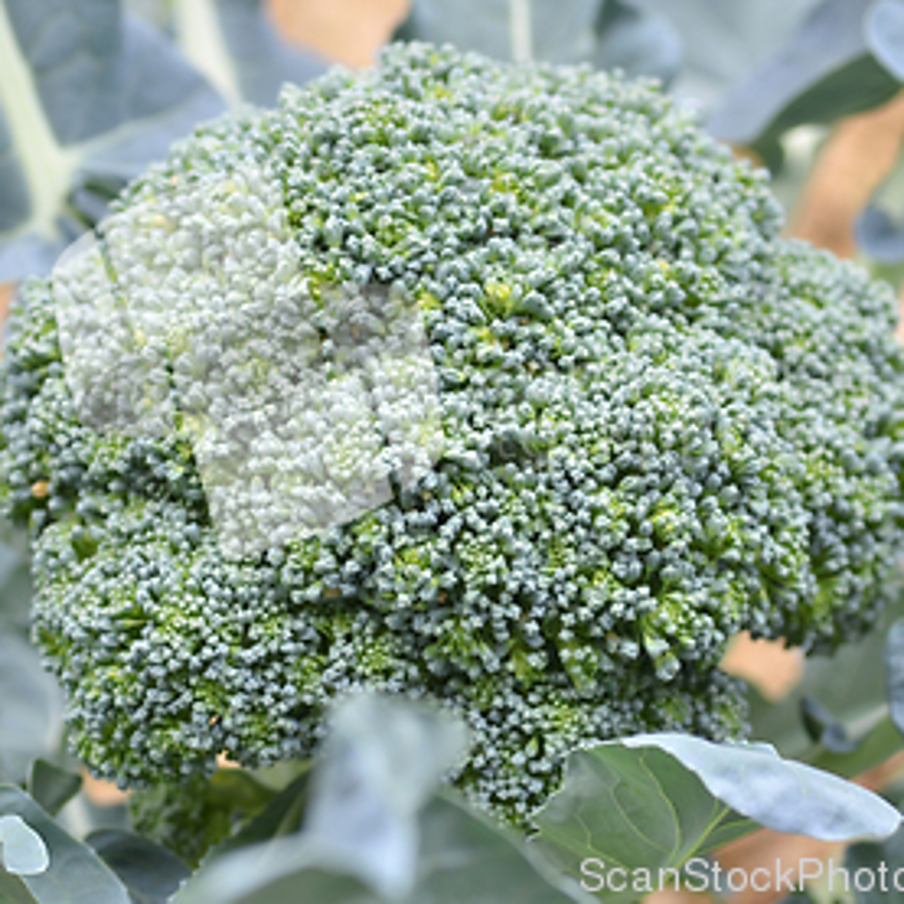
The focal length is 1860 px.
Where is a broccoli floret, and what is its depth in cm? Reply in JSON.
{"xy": [556, 465], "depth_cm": 26.7}
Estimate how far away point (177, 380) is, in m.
0.275
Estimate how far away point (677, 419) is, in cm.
27.1
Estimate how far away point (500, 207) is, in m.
0.276
